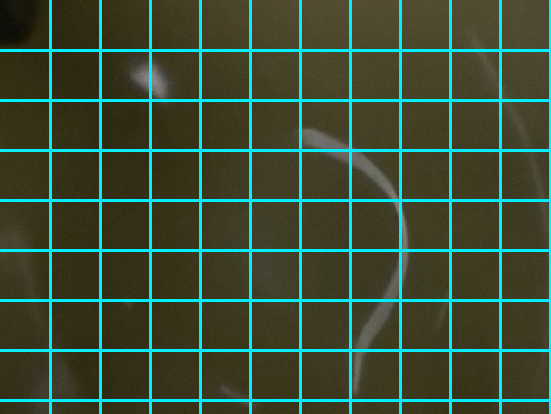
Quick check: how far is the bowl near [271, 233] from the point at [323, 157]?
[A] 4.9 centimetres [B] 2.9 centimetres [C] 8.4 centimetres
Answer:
B
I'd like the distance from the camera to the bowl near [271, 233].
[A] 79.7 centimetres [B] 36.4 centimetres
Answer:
B
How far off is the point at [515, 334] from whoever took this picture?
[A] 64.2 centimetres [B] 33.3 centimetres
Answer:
B
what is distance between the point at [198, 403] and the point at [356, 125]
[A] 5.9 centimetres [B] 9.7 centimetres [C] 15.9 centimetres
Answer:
B
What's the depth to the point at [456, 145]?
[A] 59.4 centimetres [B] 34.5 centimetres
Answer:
B
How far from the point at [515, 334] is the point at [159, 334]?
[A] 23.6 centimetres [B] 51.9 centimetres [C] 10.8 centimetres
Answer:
C
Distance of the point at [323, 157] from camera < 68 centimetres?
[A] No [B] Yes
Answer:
B
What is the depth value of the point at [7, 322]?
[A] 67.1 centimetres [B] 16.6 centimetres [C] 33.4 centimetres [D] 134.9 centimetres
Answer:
C
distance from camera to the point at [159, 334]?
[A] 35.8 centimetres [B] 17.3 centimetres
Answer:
A
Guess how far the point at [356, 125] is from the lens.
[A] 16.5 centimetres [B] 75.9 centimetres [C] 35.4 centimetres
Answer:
C
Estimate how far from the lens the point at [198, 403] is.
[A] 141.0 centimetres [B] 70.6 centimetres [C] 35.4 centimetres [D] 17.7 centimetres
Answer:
C
